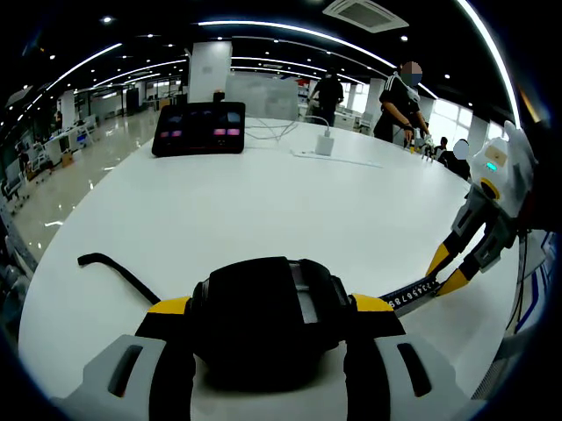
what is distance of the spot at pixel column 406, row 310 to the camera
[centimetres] 13 centimetres
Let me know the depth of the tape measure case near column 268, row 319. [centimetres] 6 centimetres
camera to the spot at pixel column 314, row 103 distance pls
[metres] 2.47 metres
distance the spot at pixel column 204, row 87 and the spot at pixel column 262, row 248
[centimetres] 518 centimetres
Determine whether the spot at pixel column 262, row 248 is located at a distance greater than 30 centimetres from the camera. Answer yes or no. no
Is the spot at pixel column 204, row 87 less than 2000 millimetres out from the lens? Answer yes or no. no
